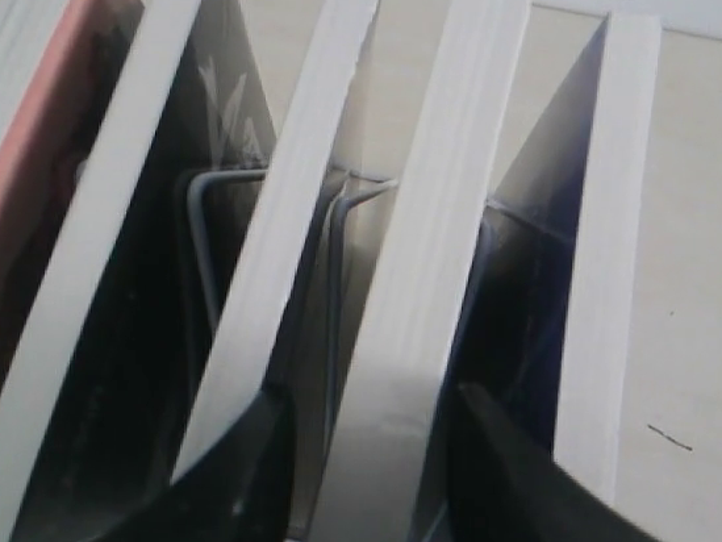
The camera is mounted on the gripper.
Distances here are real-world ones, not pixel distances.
**So how far is the spot at <488, 159> from the spot at <368, 136>?**
248 millimeters

**Please give distance of the spot at <21, 440> from the spot at <341, 42>.**
101 millimeters

**At what distance from the camera does the spot at <21, 440> appear?**
119 millimeters

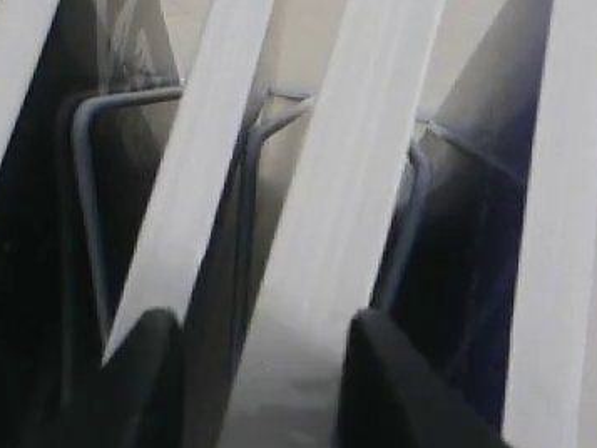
**So how far is the spot at <97, 45> from the spot at <151, 335>?**
93 millimeters

**Please give distance of the spot at <566, 293> from the spot at <352, 213>.**
36 millimeters

**At what distance from the camera does the spot at <97, 45> appear?**
178 millimeters

